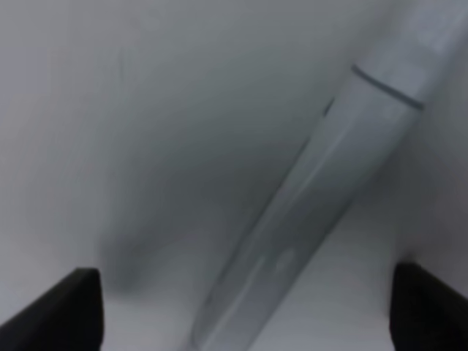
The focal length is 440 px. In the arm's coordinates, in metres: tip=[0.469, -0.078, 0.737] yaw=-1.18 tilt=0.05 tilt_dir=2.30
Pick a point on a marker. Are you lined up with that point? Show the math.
Marker: at (321, 198)
Where the gripper would land: (249, 269)
Error right in the picture ~ 0.019 m
Error up in the picture ~ 0.023 m
Picture right, in the arm's axes = (cos(yaw), sin(yaw)) = (cos(-1.18), sin(-1.18)) = (0.381, -0.925)
Picture up, in the arm's axes = (-sin(yaw), cos(yaw)) = (0.925, 0.381)
Move = error right * picture right + error up * picture up = 0.019 * (0.381, -0.925) + 0.023 * (0.925, 0.381) = (0.029, -0.009) m
Target = tip + move = (0.469, -0.078) + (0.029, -0.009) = (0.498, -0.087) m
Distance to move = sqrt(0.029**2 + (-0.009)**2) = 0.030 m
Lined up (within 0.02 m)? 0.030 >= 0.02, so no
